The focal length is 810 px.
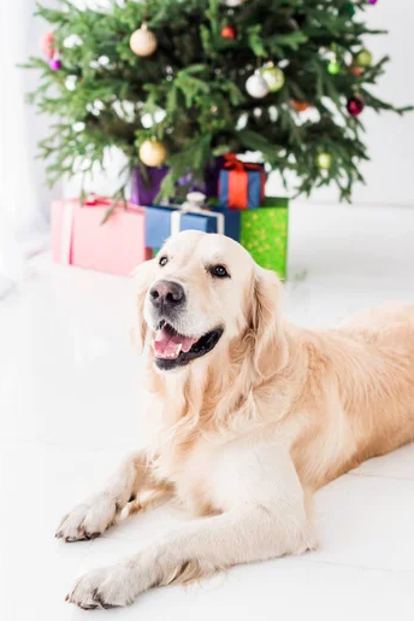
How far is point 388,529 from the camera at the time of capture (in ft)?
6.47

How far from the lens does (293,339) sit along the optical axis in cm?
205

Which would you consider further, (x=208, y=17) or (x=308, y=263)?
(x=308, y=263)

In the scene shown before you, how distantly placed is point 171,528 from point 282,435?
1.13 feet

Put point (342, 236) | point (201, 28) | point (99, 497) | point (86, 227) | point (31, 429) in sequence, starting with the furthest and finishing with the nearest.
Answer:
1. point (342, 236)
2. point (86, 227)
3. point (201, 28)
4. point (31, 429)
5. point (99, 497)

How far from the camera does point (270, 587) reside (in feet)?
5.65

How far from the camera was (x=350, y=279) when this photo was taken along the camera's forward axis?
13.7ft

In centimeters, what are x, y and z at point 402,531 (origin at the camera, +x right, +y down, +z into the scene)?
(47, 53, 197)

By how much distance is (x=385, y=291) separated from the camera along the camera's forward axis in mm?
4006

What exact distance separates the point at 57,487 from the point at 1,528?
23 centimetres

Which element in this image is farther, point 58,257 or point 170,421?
point 58,257

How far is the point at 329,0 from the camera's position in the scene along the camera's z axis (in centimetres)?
392

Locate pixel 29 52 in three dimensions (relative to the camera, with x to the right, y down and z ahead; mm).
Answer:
(-1072, -1555, 4893)

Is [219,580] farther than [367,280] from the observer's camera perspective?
No

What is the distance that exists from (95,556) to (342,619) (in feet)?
1.82

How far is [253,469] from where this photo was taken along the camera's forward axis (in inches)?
73.5

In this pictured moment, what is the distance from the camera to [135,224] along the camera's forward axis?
409cm

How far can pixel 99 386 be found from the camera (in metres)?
2.81

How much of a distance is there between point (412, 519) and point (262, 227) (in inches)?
87.6

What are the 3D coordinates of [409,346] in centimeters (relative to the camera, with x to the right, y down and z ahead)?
(61, 11, 243)

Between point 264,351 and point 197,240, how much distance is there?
309 mm

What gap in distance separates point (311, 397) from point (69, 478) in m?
0.69

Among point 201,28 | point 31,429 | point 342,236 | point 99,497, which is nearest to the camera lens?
point 99,497
